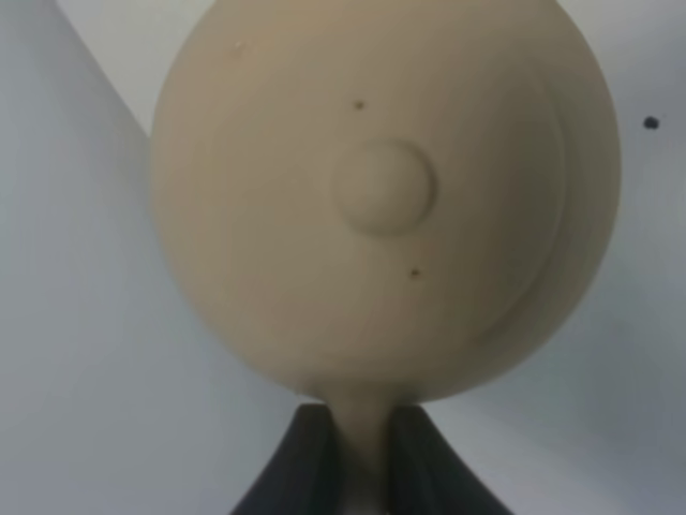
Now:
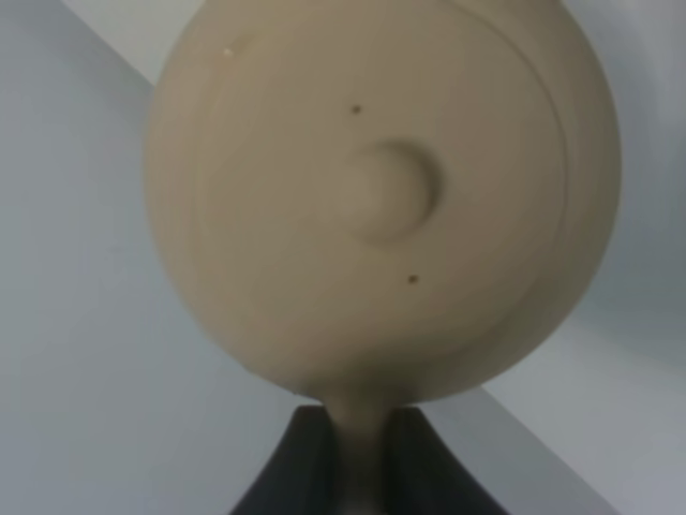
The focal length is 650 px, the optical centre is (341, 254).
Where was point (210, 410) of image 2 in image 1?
[21, 336]
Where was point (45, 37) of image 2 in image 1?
out of view
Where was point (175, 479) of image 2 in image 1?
out of view
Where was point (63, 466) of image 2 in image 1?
out of view
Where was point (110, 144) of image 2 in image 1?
out of view
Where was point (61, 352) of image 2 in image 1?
out of view
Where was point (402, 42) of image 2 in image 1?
out of view
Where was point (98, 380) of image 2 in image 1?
out of view
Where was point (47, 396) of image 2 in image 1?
out of view
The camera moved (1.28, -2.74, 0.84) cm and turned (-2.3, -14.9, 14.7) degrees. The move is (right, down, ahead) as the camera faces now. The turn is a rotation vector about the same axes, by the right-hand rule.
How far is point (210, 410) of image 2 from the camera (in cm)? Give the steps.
Match in image 1: (21, 336)
Lens distortion: small
Corrected for the turn = (21, 336) rotated by (2.3, 14.9, -14.7) degrees = (235, 355)
Parallax in y = 355 - 410 = -55 px
Pixels from centre = 355 - 254 = 101 px
Depth = (focal length * move down - pixels from centre * move ahead) / parallax = (650 * (-2.74) - 101 * 0.84) / (-55) = (-1781 - 84.84) / (-55) = -1865.84 / (-55) = 33.9 cm
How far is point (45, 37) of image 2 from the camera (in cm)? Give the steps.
Match in image 1: out of view, so can't triangulate
Depth ≈ 37.2 cm
